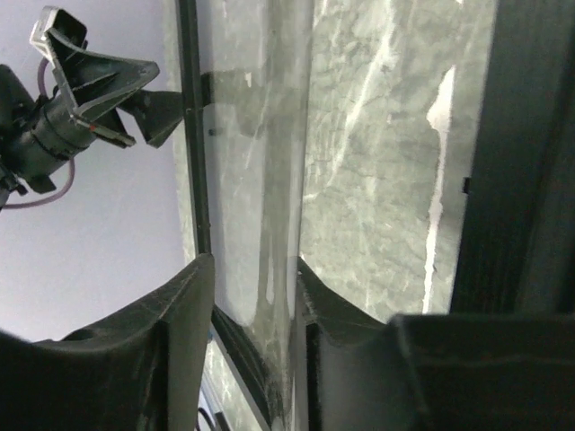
Horizontally, the black bar at pixel (x=558, y=116) is offset from the gripper to the right.
